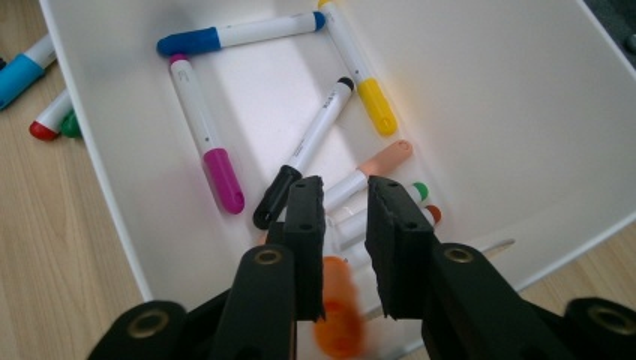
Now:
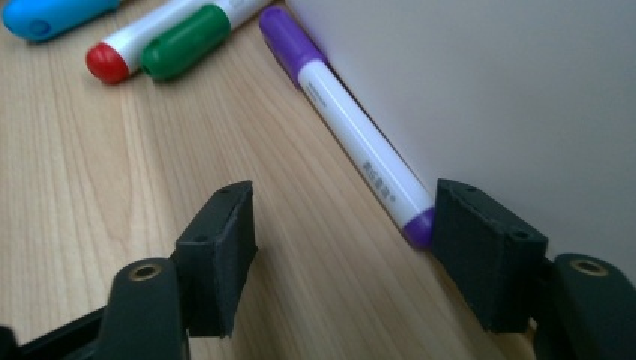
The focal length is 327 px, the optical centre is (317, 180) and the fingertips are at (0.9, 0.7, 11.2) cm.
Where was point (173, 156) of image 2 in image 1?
[85, 188]
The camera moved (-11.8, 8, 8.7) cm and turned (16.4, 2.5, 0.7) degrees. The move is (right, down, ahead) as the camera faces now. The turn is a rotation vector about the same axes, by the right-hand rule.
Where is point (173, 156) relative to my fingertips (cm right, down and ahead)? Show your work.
In image 1: (85, 188)
Lens distortion: small
With the camera's turn undone = (85, 188) rotated by (-16.4, -2.5, -0.7) degrees = (50, 290)
Parallax in y = 290 − 156 = 134 px
Pixels from centre = 290 − 180 = 110 px
Depth = (focal length × move down − pixels from centre × move ahead) / parallax = (327 × 8 − 110 × 8.7) / 134 = (2616 − 957) / 134 = 1659 / 134 = 12.4 cm
Right of the camera = (x − centre x) × depth / focal length = (173 − 317) × 12.4 / 327 = -5.5 cm
Down from the camera = (y − centre y) × depth / focal length = (156 − 180) × 12.4 / 327 = -0.9 cm
From the fingertips = (right, down, depth) − fingertips = (-5.5, -0.9, 12.4) − (0.9, 0.7, 11.2) = (-6.4, -1.6, 1.2) cm
Between the fingers? no
